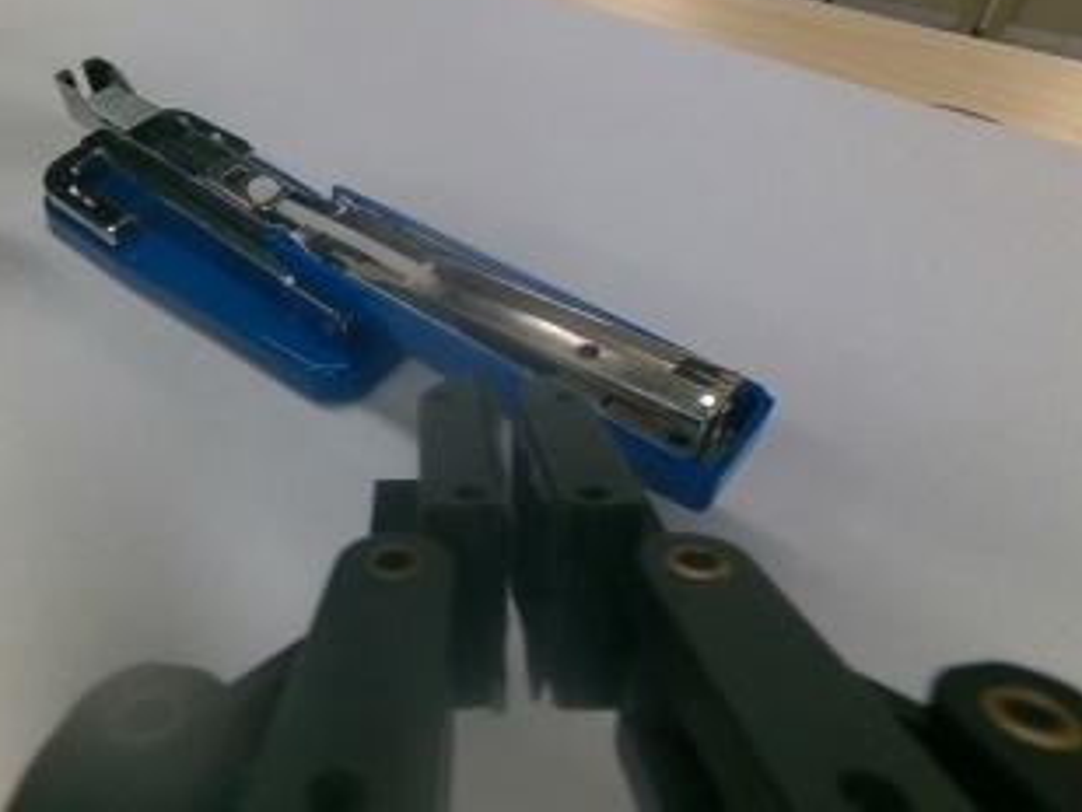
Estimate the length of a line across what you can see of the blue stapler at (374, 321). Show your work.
Real size: about 4.6 cm
Endpoints: (335, 402), (422, 226)
Size in the image = sqrt((422 - 335)^2 + (402 - 226)^2) = 196 px
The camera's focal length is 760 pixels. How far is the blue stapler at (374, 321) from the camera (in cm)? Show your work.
Distance from the camera = focal length * real size / size in the image = 760 * 4.6 / 196 = 17.8 cm
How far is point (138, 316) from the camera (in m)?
0.209
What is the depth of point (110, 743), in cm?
5.1
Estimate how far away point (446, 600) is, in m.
0.063
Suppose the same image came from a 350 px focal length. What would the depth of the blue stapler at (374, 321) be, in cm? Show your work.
Distance from the camera = focal length * real size / size in the image = 350 * 4.6 / 196 = 8.2 cm
